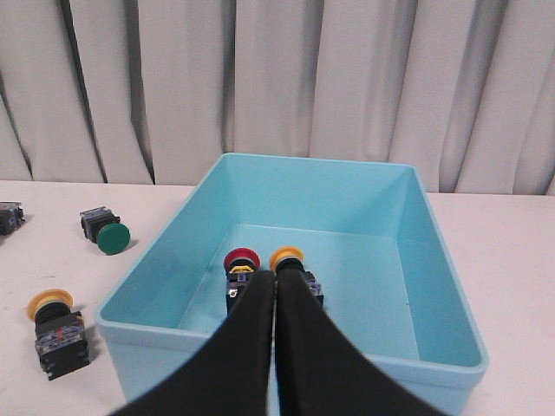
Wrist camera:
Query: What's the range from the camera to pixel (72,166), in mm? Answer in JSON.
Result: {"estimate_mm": 688}
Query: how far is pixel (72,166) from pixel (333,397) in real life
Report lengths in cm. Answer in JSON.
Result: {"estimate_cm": 71.4}
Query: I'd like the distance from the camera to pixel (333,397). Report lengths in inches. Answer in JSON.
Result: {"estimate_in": 2.4}
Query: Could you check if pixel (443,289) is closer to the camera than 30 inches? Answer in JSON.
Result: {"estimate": true}
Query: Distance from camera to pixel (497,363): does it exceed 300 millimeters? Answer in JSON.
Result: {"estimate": true}
